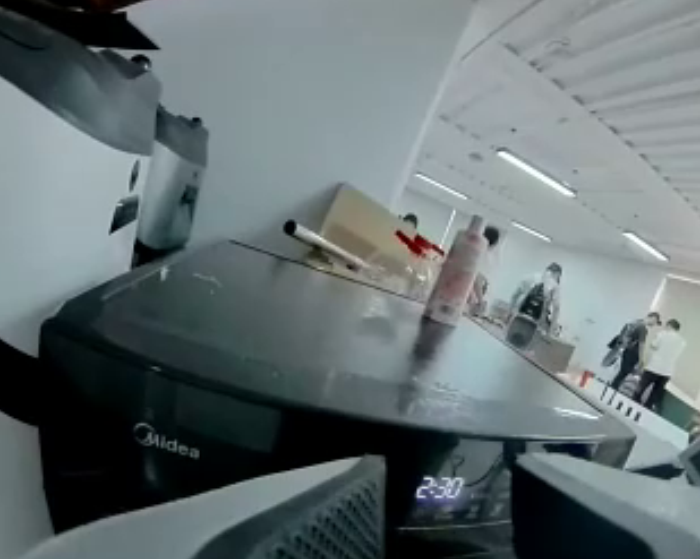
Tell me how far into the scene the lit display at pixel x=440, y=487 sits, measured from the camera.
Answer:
242 mm.
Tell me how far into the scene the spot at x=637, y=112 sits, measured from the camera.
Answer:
1922 mm.
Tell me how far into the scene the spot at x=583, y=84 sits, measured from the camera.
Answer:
2050 mm.
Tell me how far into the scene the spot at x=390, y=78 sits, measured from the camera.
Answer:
1553 mm.
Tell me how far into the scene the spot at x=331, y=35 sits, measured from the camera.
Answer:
1441 mm.
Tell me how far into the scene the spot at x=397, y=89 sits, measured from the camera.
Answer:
1576 mm.
